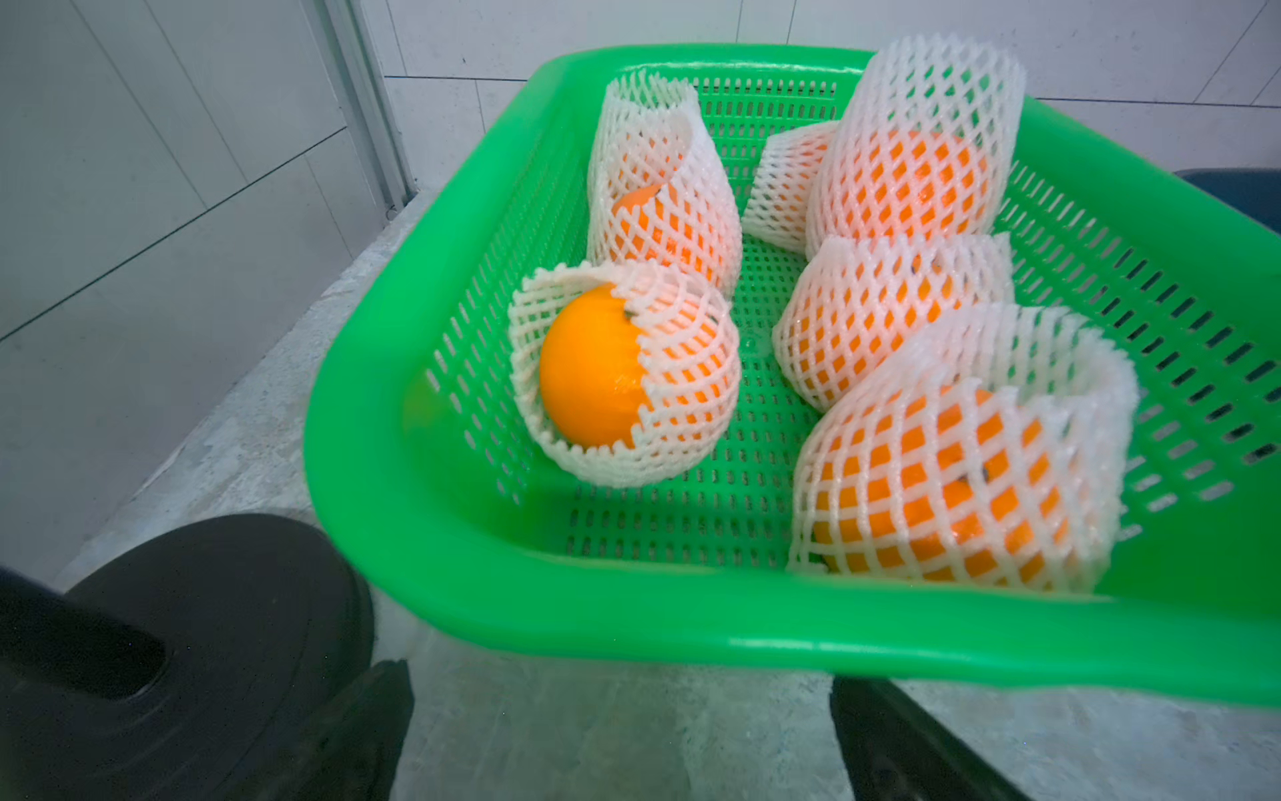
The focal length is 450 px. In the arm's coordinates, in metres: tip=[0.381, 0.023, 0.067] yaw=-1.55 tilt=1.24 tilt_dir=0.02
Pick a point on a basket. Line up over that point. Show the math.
Basket: at (540, 563)
Going straight down, the gripper lands at: (626, 668)
Gap right in the image: about -0.014 m
Gap up in the image: about 0.004 m
Image right, in the arm's axes = (cos(yaw), sin(yaw)) = (cos(-1.55), sin(-1.55)) = (0.021, -1.000)
Image up, in the arm's axes = (-sin(yaw), cos(yaw)) = (1.000, 0.021)
Move = gap right * image right + gap up * image up = -0.014 * (0.021, -1.000) + 0.004 * (1.000, 0.021) = (0.004, 0.014) m
Target = tip + move = (0.381, 0.023) + (0.004, 0.014) = (0.385, 0.037) m
Length of the move = sqrt(0.004^2 + 0.014^2) = 0.015 m
Lined up already (within 0.02 m)? 0.015 < 0.02, so yes
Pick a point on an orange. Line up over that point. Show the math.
Orange: at (958, 207)
Going straight down, the gripper lands at: (626, 668)
Gap right in the image: about 0.148 m
Gap up in the image: about 0.169 m
Image right, in the arm's axes = (cos(yaw), sin(yaw)) = (cos(-1.55), sin(-1.55)) = (0.021, -1.000)
Image up, in the arm's axes = (-sin(yaw), cos(yaw)) = (1.000, 0.021)
Move = gap right * image right + gap up * image up = 0.148 * (0.021, -1.000) + 0.169 * (1.000, 0.021) = (0.172, -0.144) m
Target = tip + move = (0.381, 0.023) + (0.172, -0.144) = (0.553, -0.121) m
Length of the move = sqrt(0.172^2 + (-0.144)^2) = 0.224 m
Lined up already (within 0.02 m)? 0.224 >= 0.02, so no
